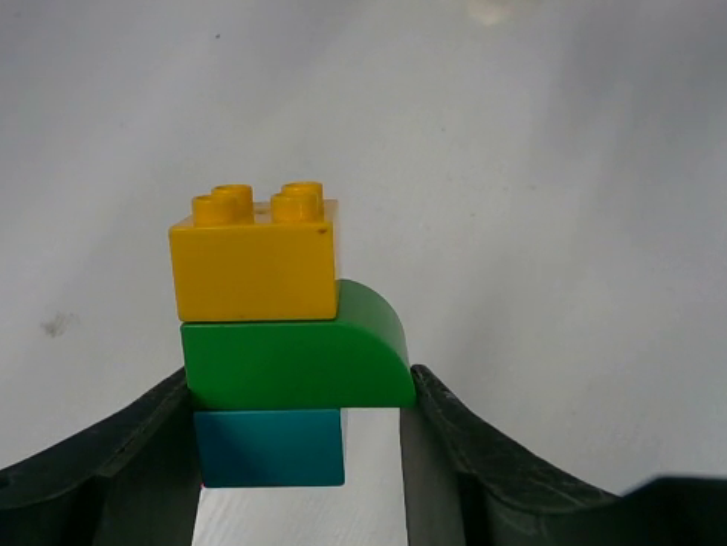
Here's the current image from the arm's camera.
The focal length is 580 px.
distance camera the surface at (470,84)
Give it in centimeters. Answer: 39.9 cm from the camera.
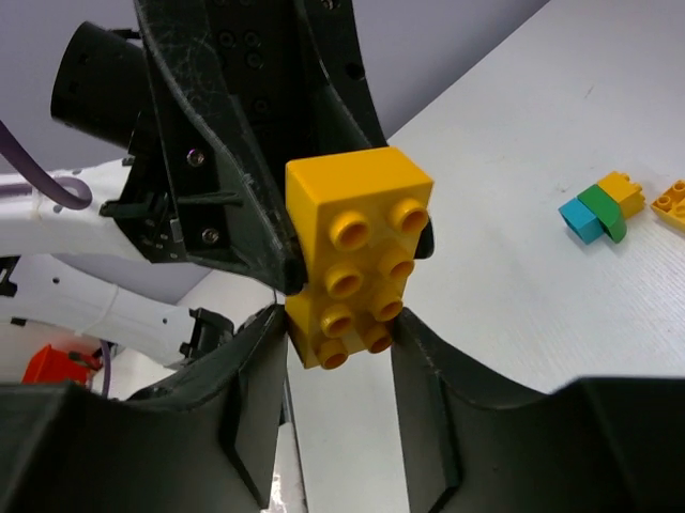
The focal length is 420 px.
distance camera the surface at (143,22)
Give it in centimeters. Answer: 13.4 cm from the camera.
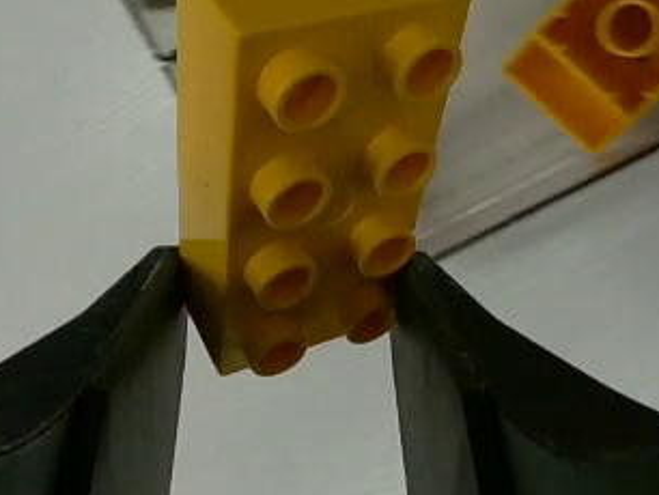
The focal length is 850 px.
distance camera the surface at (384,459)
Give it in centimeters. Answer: 30.1 cm from the camera.
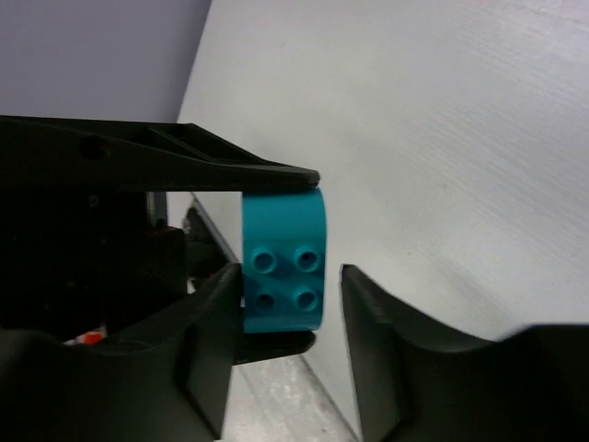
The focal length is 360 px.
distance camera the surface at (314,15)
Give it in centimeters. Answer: 41.6 cm from the camera.
